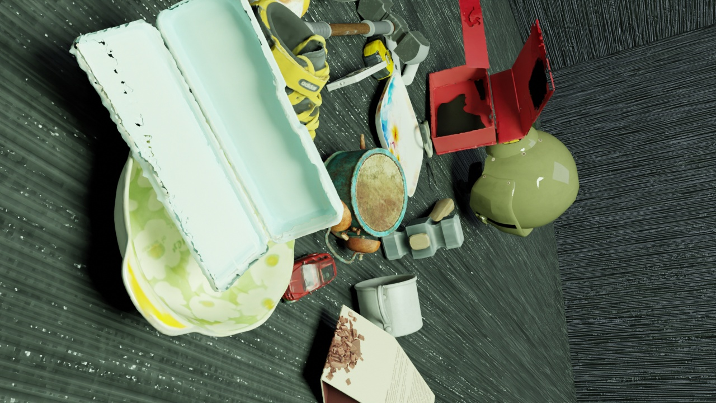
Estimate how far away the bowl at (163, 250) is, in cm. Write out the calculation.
Edge pixels: (114, 200), (285, 291)
Real size across the view ≈ 16.1 cm
Size in pixels = √((285 - 114)² + (291 - 200)²) = 194 px
Focal length ≈ 510 px
Distance = focal length · real size / size in pixels = 510 · 16.1 / 194 = 42.3 cm
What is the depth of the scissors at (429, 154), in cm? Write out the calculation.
Edge pixels: (423, 121), (435, 191)
Real size across the view ≈ 14.7 cm
Size in pixels = √((435 - 423)² + (191 - 121)²) = 71 px
Distance = focal length · real size / size in pixels = 510 · 14.7 / 71 = 105.6 cm
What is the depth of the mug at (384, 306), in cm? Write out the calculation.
Edge pixels: (358, 306), (420, 306)
Real size across the view ≈ 8.0 cm
Size in pixels = 420 - 358 = 62 px
Distance = focal length · real size / size in pixels = 510 · 8.0 / 62 = 65.8 cm
